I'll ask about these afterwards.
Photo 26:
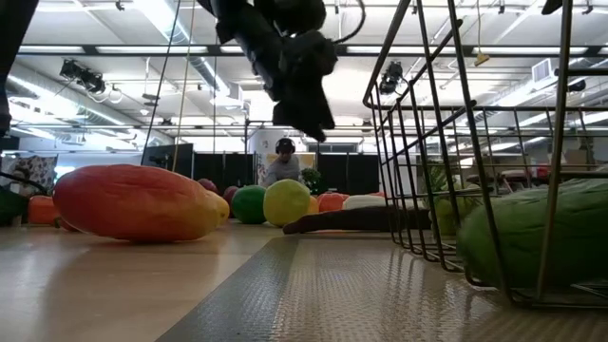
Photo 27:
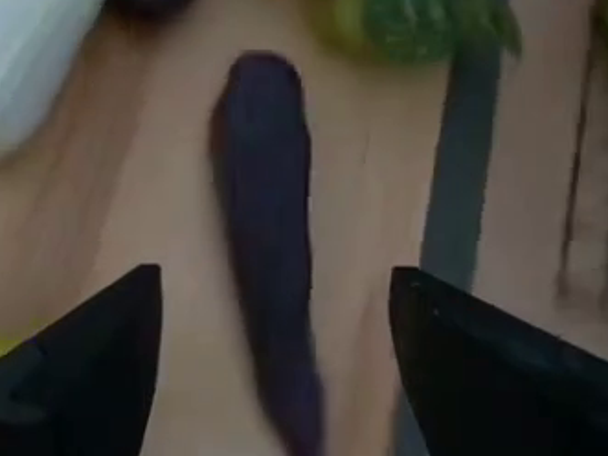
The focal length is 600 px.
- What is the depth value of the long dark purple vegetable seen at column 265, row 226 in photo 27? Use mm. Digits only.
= 218
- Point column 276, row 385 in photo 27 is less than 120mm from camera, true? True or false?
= false
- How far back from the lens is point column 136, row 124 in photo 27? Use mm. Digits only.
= 234
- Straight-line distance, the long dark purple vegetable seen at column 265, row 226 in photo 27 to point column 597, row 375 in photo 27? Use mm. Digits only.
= 155
